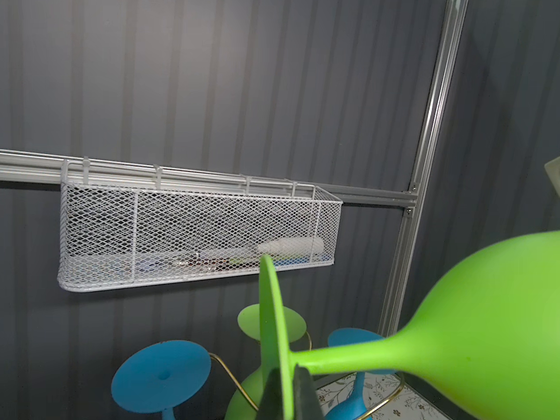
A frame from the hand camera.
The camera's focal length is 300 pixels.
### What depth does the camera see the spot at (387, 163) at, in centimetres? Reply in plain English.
The spot at (387, 163) lies at roughly 74.5 cm from the camera.

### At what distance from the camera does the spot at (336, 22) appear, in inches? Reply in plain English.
In this image, the depth of the spot at (336, 22) is roughly 22.3 in.

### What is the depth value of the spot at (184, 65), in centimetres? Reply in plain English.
The spot at (184, 65) appears at a camera distance of 44.1 cm.

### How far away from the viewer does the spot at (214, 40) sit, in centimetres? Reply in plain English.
Relative to the camera, the spot at (214, 40) sits at a depth of 45.5 cm.

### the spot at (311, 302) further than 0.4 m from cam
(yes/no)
Yes.

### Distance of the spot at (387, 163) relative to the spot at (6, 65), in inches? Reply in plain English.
The segment joining the spot at (6, 65) and the spot at (387, 163) has a length of 27.7 in.

